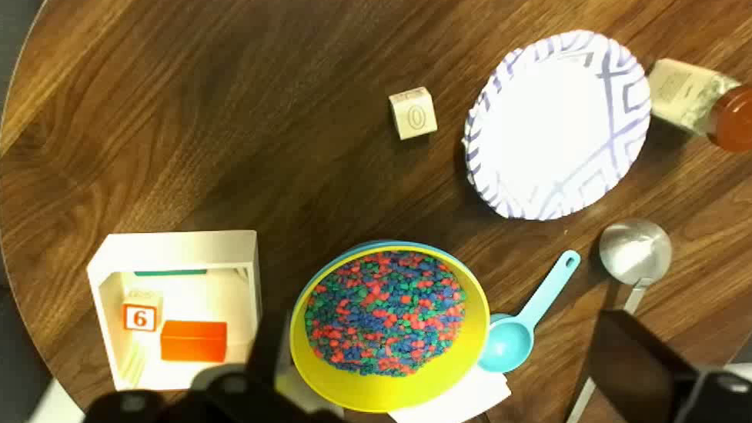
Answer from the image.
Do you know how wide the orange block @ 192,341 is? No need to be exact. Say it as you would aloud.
Four centimetres.

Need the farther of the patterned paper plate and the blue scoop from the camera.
The blue scoop.

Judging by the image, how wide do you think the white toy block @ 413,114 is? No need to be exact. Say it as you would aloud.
Three centimetres.

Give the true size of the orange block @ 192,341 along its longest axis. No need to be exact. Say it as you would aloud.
Six centimetres.

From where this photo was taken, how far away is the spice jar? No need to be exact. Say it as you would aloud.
Forty-one centimetres.

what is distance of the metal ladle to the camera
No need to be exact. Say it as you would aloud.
Fifty-two centimetres.

